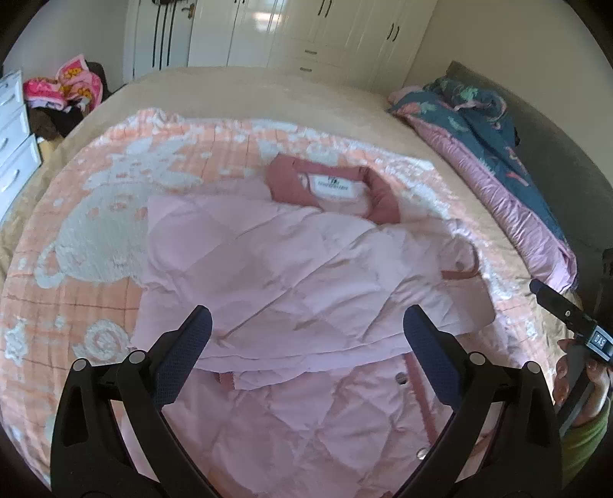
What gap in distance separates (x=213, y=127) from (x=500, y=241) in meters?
0.839

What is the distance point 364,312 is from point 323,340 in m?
0.048

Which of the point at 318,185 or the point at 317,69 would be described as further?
the point at 317,69

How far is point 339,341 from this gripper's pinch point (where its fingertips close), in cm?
7.5

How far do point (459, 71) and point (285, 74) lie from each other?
4.988ft

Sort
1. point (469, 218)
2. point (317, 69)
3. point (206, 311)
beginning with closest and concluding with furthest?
point (206, 311) < point (469, 218) < point (317, 69)

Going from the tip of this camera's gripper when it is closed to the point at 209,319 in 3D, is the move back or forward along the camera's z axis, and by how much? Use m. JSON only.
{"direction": "back", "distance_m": 0.025}

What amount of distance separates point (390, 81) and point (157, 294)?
2.999 metres

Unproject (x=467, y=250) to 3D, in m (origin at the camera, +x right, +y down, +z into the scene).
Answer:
(0.244, 0.010, 0.299)

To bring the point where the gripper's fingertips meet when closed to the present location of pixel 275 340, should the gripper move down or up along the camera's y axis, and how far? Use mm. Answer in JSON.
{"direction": "down", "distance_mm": 40}

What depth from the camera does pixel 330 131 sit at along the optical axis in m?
0.642

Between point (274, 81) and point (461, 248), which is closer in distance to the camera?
point (461, 248)

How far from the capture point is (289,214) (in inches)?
10.09

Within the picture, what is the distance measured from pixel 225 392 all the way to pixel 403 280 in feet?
0.699

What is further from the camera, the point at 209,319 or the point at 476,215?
the point at 476,215

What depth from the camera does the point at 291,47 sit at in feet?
5.638

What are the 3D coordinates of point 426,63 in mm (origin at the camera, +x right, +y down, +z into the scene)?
(1335, -2006, 1784)

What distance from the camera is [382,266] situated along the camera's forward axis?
0.243m

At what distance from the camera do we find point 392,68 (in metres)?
2.016

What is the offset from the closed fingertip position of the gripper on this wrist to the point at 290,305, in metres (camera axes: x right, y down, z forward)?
(-0.014, 0.016, 0.061)

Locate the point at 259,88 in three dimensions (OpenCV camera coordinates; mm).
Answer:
(-195, -649, 816)

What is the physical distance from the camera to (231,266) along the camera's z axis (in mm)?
202

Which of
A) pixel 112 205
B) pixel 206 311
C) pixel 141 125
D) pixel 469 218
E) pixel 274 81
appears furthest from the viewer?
pixel 274 81

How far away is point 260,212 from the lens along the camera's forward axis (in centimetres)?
24.8

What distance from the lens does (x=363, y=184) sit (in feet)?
1.423

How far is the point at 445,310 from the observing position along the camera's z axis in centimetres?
24.0

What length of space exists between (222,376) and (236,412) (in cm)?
3.5
